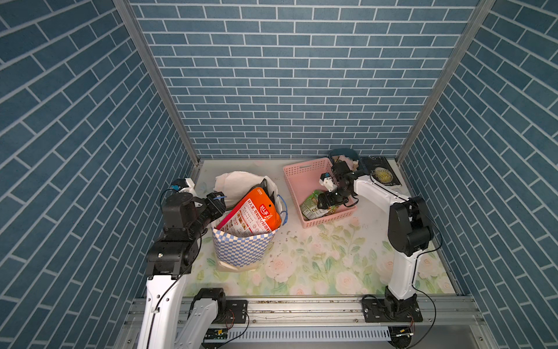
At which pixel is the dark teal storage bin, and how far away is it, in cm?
(349, 152), 120.3 cm
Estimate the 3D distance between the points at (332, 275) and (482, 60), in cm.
94.3
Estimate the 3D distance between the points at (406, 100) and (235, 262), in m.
1.016
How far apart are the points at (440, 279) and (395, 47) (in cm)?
91.1
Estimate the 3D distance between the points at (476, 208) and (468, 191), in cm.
6.9
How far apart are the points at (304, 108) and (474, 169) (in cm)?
71.4
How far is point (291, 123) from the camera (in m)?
1.090
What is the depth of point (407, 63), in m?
0.875
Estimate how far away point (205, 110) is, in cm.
103.4
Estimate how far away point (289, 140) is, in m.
1.177
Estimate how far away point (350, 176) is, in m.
0.716
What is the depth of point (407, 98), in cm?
99.5
